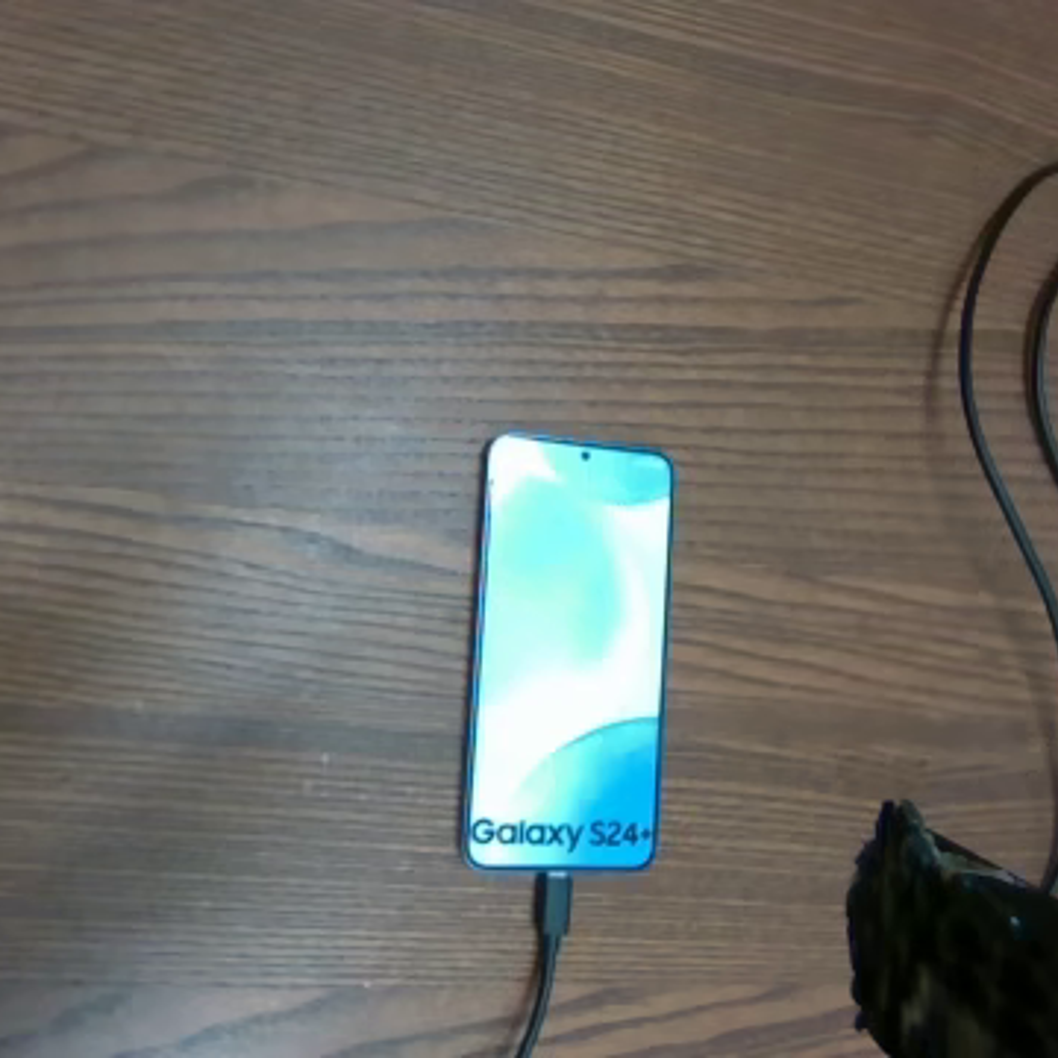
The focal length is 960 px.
What's the overall length of the phone seen at (562, 797)? No need to be exact.
=> Roughly 16 cm at its longest.
How far off is the phone seen at (562, 797) from whoever took this picture? No need to be exact.
=> The phone seen at (562, 797) sits about 35 cm away.
